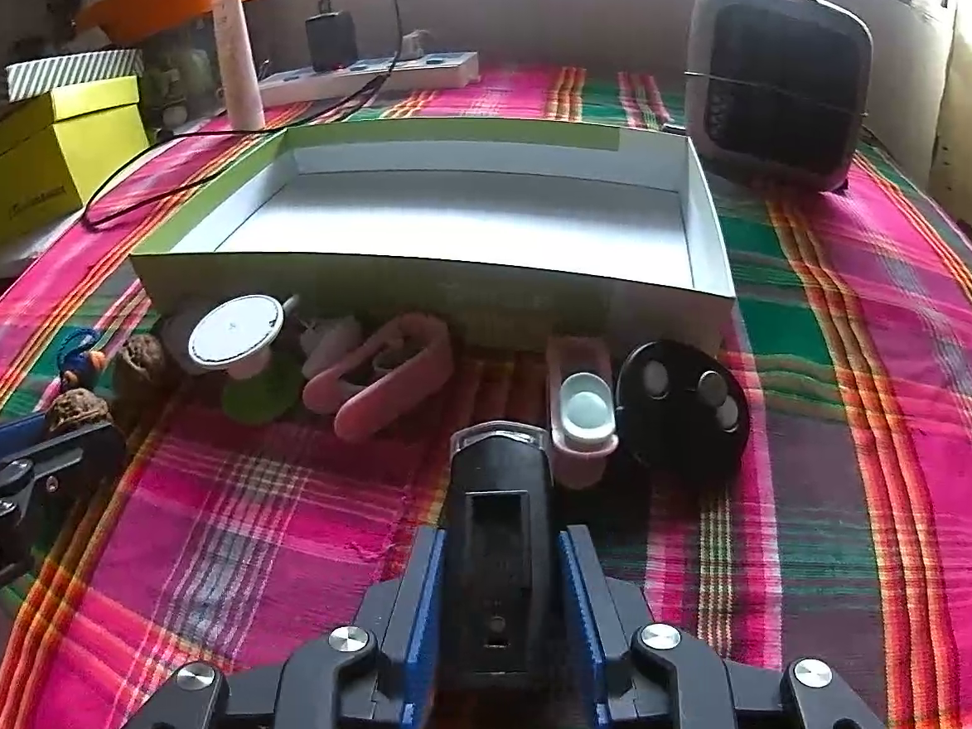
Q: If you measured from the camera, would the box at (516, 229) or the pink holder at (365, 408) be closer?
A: pink holder
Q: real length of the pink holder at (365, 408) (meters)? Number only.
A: 0.043
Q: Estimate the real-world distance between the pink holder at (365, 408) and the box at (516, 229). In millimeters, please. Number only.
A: 126
